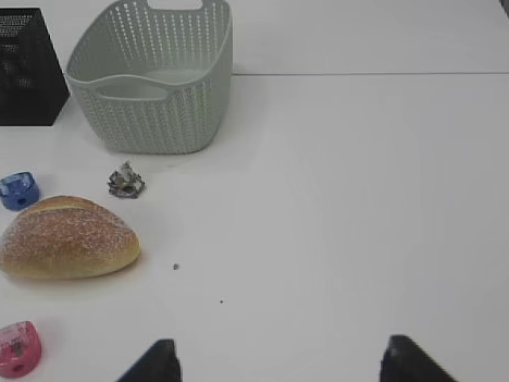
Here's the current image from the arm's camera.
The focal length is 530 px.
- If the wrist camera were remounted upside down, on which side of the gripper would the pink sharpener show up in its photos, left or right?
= right
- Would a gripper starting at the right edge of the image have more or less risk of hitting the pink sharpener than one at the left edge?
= less
